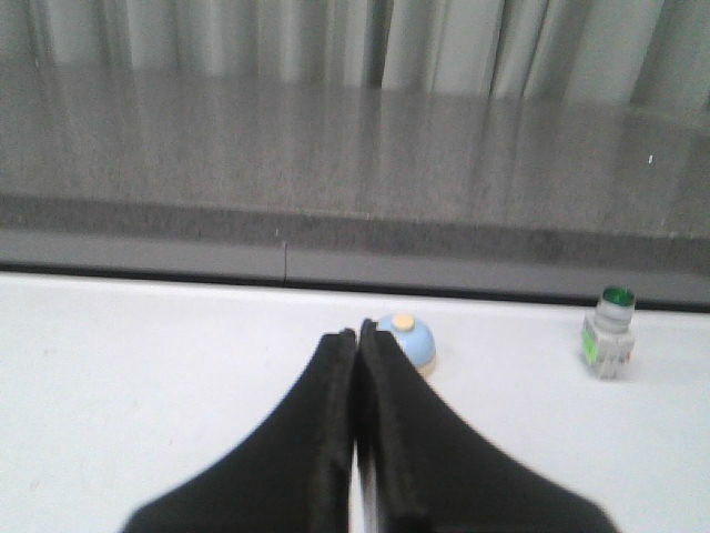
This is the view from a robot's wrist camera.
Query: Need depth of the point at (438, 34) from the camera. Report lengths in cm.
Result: 107.0 centimeters.
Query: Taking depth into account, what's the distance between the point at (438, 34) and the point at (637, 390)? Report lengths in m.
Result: 0.807 meters.
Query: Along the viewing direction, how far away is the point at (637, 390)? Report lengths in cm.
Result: 46.6 centimeters.
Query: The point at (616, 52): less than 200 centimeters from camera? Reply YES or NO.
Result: YES.
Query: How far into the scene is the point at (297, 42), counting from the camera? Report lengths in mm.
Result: 1075 millimeters.
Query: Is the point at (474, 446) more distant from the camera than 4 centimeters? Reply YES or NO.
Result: YES.
